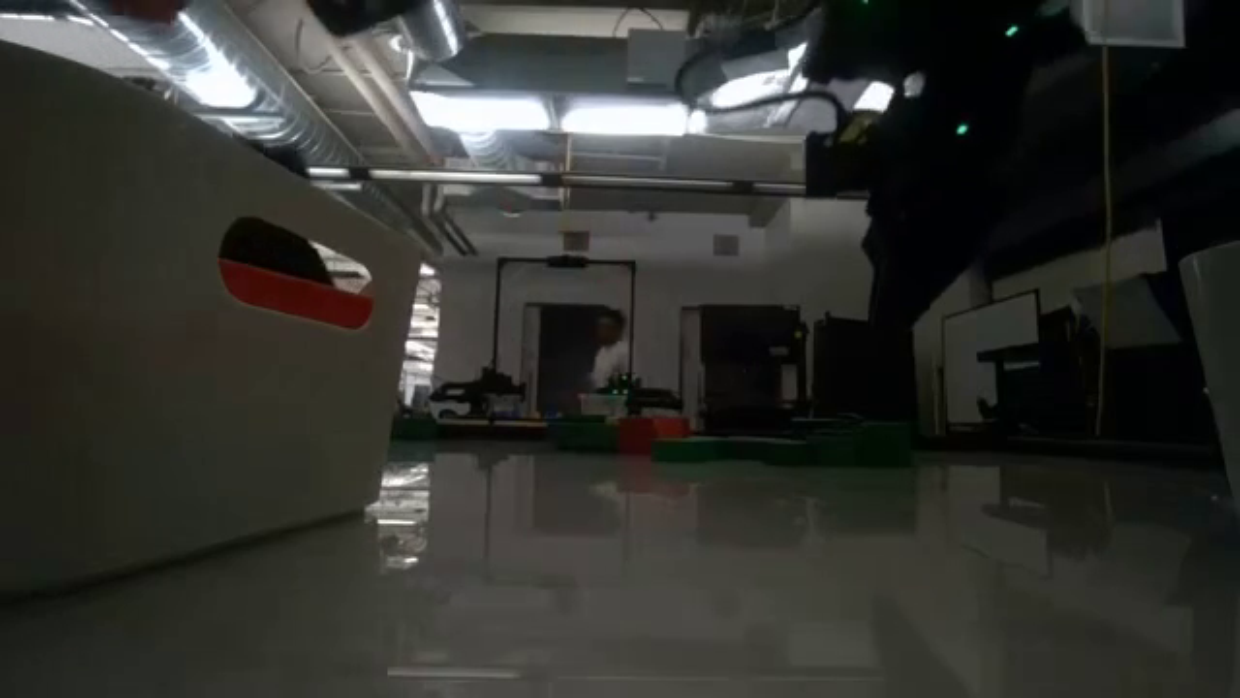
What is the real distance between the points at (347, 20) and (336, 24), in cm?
0.6
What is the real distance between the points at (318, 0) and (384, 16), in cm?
2.9
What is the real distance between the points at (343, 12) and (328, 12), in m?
0.011
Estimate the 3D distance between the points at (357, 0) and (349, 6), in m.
0.005
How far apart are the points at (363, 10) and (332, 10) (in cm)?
1.4
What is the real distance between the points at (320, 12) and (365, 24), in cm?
1.9
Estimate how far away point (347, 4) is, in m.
0.308
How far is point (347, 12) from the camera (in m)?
0.305
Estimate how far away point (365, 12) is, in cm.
30.0
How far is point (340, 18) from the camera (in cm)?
30.3
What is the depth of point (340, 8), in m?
0.308
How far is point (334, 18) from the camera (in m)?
0.300
